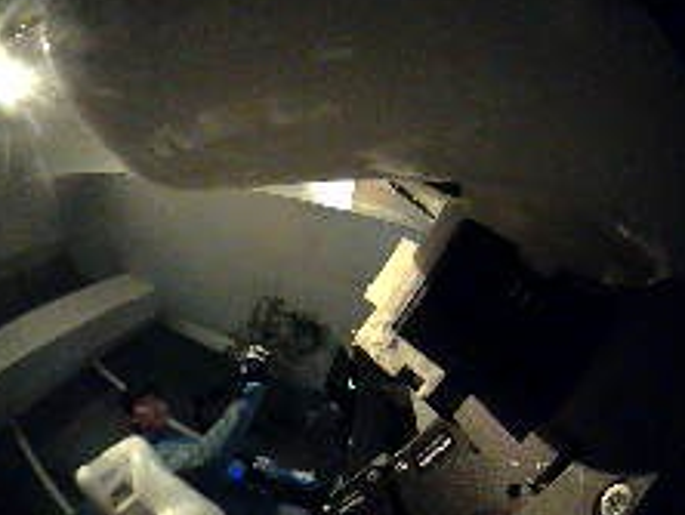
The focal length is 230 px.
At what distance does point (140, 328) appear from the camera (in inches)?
91.02

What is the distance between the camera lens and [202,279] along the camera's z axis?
2.313 m

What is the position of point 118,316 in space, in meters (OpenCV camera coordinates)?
(-2.612, 0.596, 1.954)

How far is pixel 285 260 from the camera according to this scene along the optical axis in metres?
2.047

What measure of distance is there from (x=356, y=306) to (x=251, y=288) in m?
1.055

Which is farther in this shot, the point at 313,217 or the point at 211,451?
the point at 313,217

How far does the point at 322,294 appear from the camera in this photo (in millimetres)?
2071

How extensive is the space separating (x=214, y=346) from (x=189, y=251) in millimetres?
1242

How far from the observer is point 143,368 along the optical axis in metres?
1.865

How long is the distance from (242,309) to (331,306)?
3.297 ft

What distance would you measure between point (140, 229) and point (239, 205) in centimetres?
162.1

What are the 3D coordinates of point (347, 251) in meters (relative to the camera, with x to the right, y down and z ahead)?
(0.039, -0.053, 1.918)

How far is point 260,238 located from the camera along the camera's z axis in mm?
2034

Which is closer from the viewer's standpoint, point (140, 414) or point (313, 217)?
point (140, 414)

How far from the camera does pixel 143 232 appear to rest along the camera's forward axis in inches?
91.38

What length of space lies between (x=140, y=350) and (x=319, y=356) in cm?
223.0

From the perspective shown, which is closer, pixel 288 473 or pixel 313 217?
pixel 288 473

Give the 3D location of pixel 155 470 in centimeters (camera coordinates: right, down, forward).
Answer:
(-30.3, 33.6, 20.5)

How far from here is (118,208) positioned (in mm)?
2310

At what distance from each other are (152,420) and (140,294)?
240.0 cm

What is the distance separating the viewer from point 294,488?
0.573m
